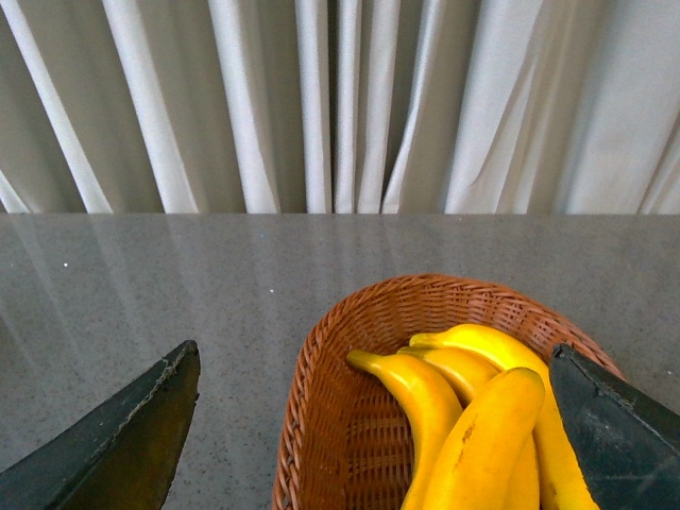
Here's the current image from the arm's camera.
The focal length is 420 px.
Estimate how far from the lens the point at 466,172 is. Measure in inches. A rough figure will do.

24 inches

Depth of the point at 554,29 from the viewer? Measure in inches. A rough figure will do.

20 inches

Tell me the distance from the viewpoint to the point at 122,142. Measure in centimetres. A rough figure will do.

66 centimetres

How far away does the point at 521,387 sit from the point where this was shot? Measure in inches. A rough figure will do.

11 inches

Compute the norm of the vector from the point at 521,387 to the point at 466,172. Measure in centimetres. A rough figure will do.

41 centimetres

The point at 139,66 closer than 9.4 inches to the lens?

no

